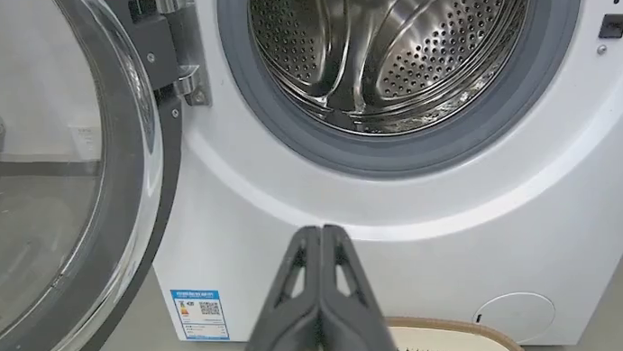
* **est. distance the washing machine door @ <138, 170> to point <128, 220>:** 3.8 centimeters
* **measured depth of the washing machine door @ <138, 170>:** 30.7 centimeters
* **3D dist point <169, 73> to point <543, 33>:** 34.8 centimeters
* **far object point <543, 33> vs point <128, 220>:** point <543, 33>
* **Euclidean point <245, 44>–point <611, 235>:** 46.9 centimeters
* **further back: point <611, 235> or point <373, 61>:** point <373, 61>
* **which nearer point <169, 73> vs point <226, 271>:** point <169, 73>
* **distance from point <373, 61> to point <226, 271>:** 45.9 centimeters
